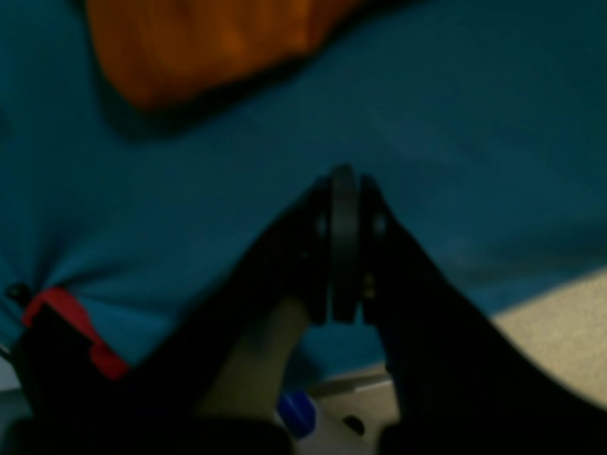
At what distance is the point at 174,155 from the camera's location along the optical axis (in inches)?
4.90

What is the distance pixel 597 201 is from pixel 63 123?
0.179 m

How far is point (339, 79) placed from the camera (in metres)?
0.098

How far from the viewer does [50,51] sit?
121 mm

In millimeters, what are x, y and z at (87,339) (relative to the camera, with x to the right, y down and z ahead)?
(-98, 51, 169)

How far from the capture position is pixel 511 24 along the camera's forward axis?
82 millimetres

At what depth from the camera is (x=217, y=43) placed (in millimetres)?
100

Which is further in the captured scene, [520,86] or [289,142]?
[289,142]

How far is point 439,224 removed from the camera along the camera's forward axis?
0.110 metres

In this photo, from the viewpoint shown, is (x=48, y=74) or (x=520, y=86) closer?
(x=520, y=86)

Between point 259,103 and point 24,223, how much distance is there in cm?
12.4

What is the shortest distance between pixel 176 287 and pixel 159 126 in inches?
2.65

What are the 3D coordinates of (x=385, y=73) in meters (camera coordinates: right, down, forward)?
(0.023, -0.043, 0.095)

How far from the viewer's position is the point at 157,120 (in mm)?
121

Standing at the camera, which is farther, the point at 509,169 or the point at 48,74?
the point at 48,74

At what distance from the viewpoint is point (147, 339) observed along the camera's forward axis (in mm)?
164

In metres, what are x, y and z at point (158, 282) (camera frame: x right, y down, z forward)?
(-0.061, 0.024, 0.154)

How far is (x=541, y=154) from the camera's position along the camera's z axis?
0.302 ft

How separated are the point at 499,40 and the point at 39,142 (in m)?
0.159

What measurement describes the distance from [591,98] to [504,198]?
0.112ft
